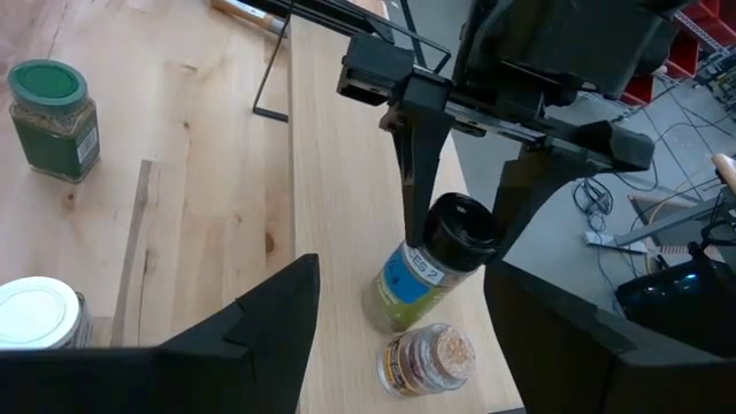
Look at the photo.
> How far would the fingers have to move in a straight line to touch the green lid at (47, 82)?
It measures 32 centimetres.
> Needed: the hand-frame displacement taking the fingertips to the green-lidded oregano jar at (52, 108).
25 centimetres to the left, 3 centimetres up and 19 centimetres forward to reach the green-lidded oregano jar at (52, 108).
